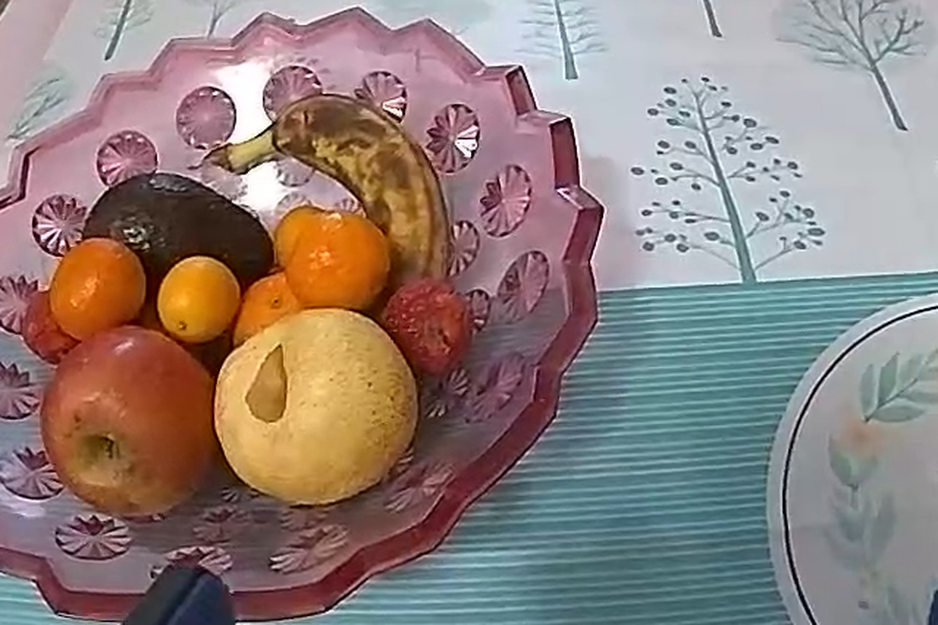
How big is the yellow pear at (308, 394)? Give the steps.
Actual size ≈ 6.6 cm
Edges: (272, 322), (358, 494)
Size in pixels = √((358 - 272)² + (494 - 322)²) = 192 px
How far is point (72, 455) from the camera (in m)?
0.27
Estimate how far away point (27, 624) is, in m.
0.31
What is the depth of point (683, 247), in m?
0.39
